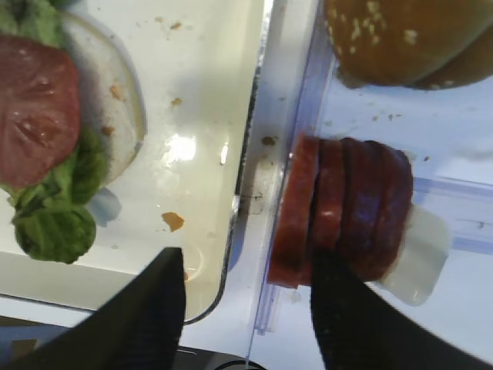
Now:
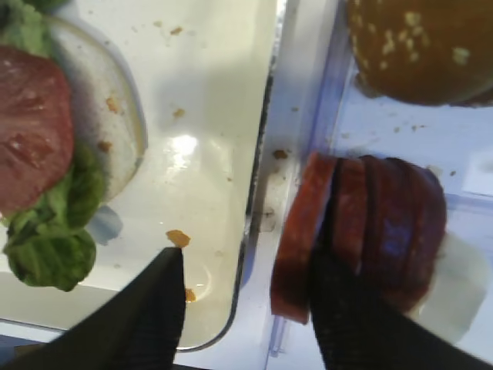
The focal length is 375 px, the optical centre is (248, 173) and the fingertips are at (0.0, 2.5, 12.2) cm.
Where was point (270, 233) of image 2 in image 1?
[259, 215]
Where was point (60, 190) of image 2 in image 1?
[66, 167]
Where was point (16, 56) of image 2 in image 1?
[31, 46]
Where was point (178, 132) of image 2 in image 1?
[175, 120]
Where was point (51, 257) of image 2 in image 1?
[55, 233]
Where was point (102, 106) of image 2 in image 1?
[106, 93]
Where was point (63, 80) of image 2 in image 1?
[72, 68]
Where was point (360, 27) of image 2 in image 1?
[335, 18]
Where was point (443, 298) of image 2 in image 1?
[410, 264]
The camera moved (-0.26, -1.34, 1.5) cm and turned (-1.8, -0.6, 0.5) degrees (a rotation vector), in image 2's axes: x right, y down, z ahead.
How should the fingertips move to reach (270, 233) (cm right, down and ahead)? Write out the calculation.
Same point in image 1: (259, 215)
Lens distortion: small
With the camera's turn undone = (259, 215) rotated by (1.8, 0.6, -0.5) degrees = (263, 203)
Disparity in y = 203 − 233 = -30 px
Pixels from centre = 203 − 173 = 30 px
Depth = (focal length × move down − pixels from centre × move ahead) ÷ disparity = (375 × (-1.34) − 30 × 1.5) ÷ (-30) = (-502.5 − 45) ÷ (-30) = -547.5 ÷ (-30) = 18.2 cm
Right of the camera = (x − centre x) × depth ÷ focal length = (270 − 248) × 18.2 ÷ 375 = 1.1 cm
Down from the camera = (y − centre y) × depth ÷ focal length = (233 − 173) × 18.2 ÷ 375 = 2.9 cm
Offset = (right, down, depth) − fingertips = (1.1, 2.9, 18.2) − (0.0, 2.5, 12.2) = (1.1, 0.4, 6.0) cm
Is that point where the fingertips would close? no
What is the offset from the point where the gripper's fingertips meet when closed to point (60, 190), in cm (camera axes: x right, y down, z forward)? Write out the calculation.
Same point in image 1: (66, 167)
Lens distortion: small
With the camera's turn undone = (66, 167) rotated by (1.8, 0.6, -0.5) degrees = (71, 157)
Disparity in y = 157 − 190 = -33 px
Pixels from centre = 157 − 173 = -16 px
Depth = (focal length × move down − pixels from centre × move ahead) ÷ disparity = (375 × (-1.34) − (-16) × 1.5) ÷ (-33) = (-502.5 − (-24)) ÷ (-33) = -478.5 ÷ (-33) = 14.5 cm
Right of the camera = (x − centre x) × depth ÷ focal length = (60 − 248) × 14.5 ÷ 375 = -7.3 cm
Down from the camera = (y − centre y) × depth ÷ focal length = (190 − 173) × 14.5 ÷ 375 = 0.7 cm
Offset = (right, down, depth) − fingertips = (-7.3, 0.7, 14.5) − (0.0, 2.5, 12.2) = (-7.3, -1.8, 2.3) cm
Is that point where the fingertips would close? no
